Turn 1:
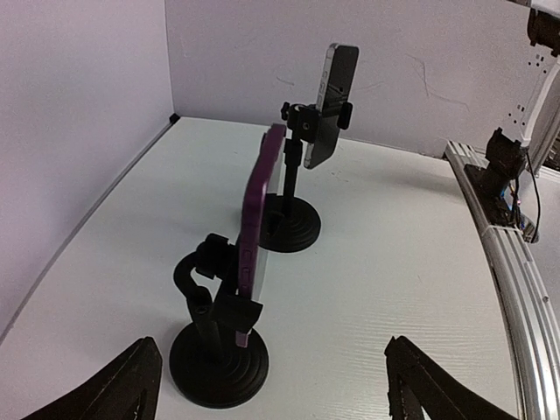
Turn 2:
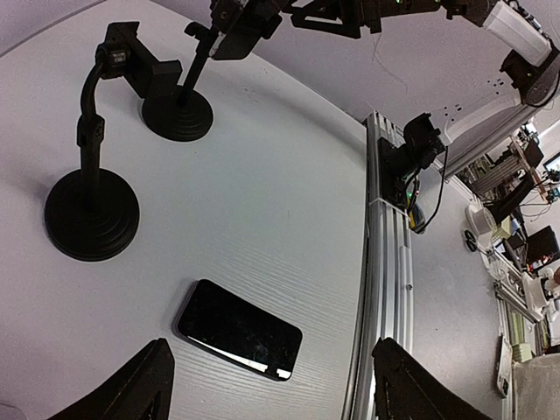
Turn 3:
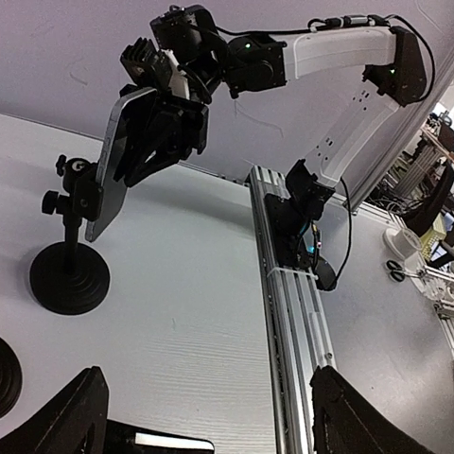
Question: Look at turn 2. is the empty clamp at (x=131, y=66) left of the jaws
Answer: Yes.

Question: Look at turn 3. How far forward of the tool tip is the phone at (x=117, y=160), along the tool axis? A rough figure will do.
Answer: ~8 in.

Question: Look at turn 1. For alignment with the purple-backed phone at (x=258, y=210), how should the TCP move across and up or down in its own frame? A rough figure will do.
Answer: 0 in to the left, 1 in up.

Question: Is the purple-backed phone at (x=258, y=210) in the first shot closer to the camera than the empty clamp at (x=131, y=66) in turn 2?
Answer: Yes.

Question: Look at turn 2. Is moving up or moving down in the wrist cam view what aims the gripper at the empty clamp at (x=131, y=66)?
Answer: Up.

